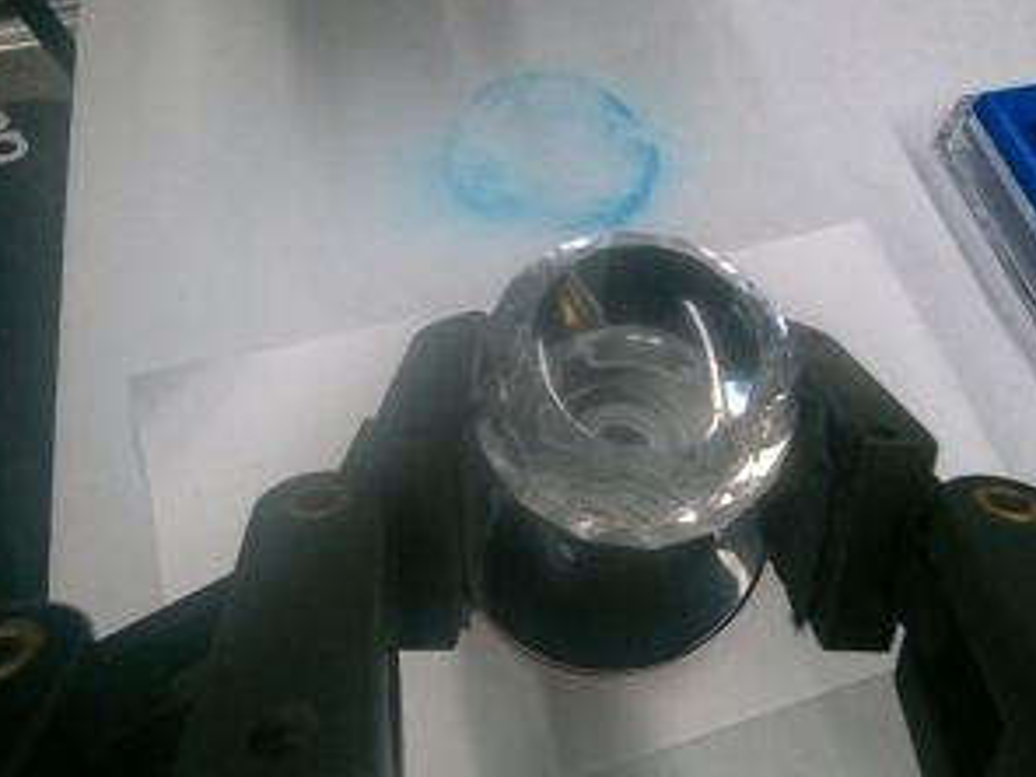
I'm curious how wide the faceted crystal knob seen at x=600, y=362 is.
33 millimeters
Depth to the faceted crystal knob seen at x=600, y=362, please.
85 millimeters
